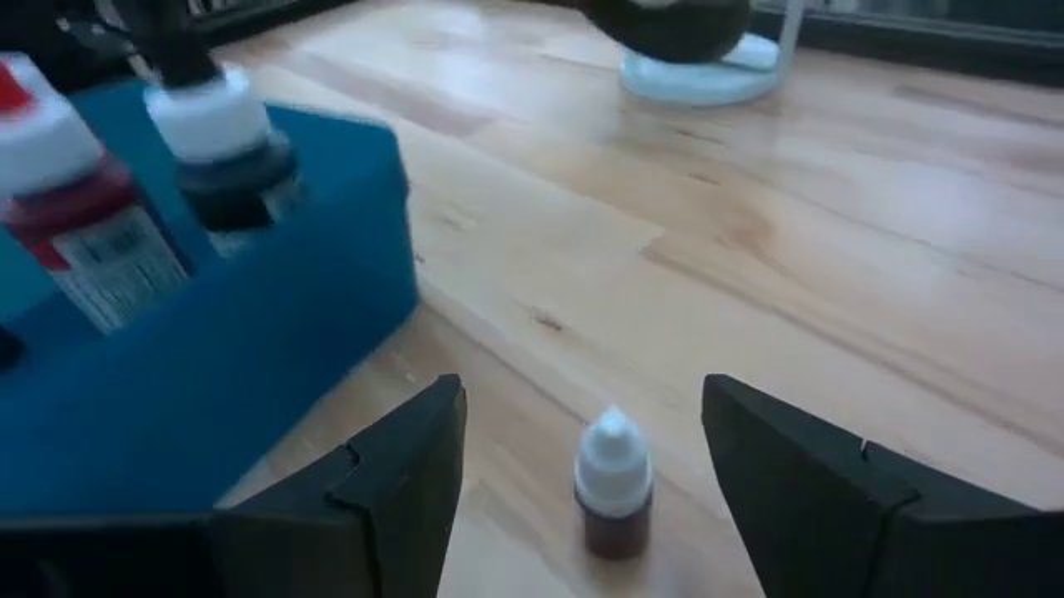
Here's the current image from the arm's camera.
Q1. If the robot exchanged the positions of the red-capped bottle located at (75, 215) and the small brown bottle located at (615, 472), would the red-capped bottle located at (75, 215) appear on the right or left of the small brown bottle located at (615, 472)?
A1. right

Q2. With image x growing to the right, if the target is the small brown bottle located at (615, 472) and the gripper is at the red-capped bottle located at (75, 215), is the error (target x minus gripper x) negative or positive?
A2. positive

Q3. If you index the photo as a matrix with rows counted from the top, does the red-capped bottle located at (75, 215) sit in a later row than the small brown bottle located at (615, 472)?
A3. no

